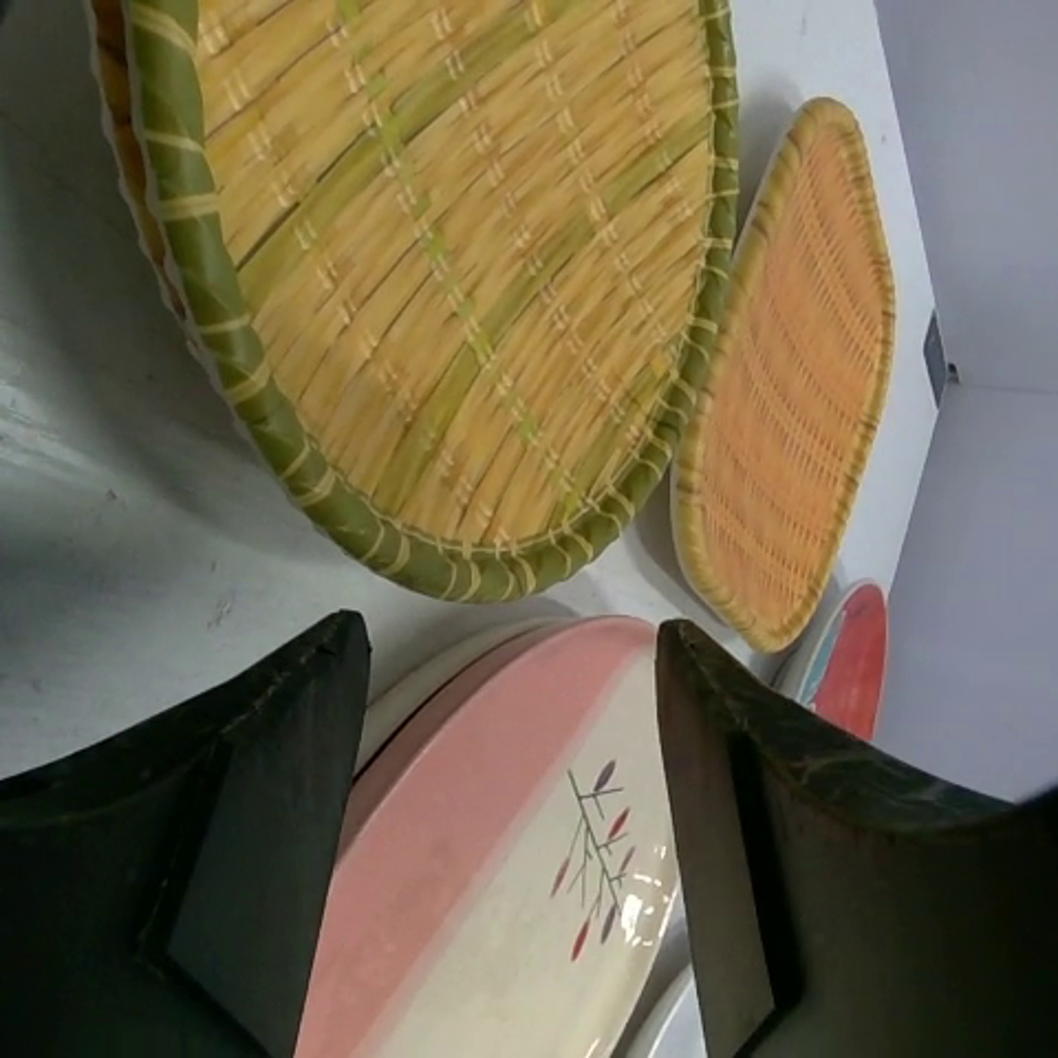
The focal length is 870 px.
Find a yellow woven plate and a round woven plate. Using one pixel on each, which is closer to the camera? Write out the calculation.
Yellow woven plate: at (779, 441), depth ≈ 39.3 cm
Round woven plate: at (435, 225), depth ≈ 16.7 cm
Depths: 16.7 < 39.3
Closer to the camera: round woven plate
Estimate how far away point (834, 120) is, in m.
0.321
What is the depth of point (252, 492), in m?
0.171
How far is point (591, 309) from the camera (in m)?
0.213
